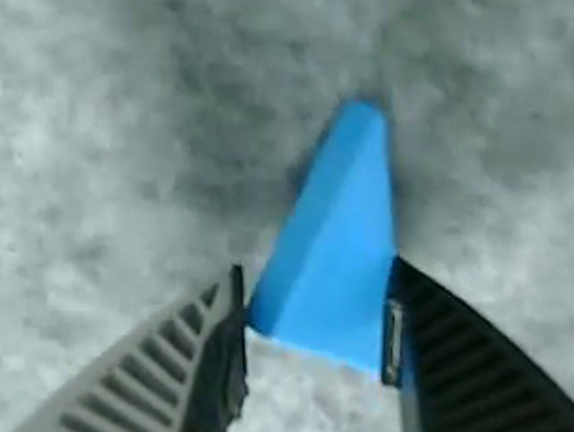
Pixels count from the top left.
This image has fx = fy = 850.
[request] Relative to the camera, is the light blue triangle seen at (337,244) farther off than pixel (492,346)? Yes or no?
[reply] yes
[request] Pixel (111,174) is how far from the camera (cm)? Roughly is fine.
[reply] 14 centimeters
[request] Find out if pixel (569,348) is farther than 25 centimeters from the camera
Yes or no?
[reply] no
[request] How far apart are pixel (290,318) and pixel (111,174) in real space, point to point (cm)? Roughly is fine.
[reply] 4 centimeters
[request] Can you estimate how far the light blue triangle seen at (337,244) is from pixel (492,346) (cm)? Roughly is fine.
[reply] 3 centimeters
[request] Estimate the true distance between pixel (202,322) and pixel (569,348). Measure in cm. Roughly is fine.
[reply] 8 centimeters
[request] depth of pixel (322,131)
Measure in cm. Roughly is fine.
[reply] 13 centimeters
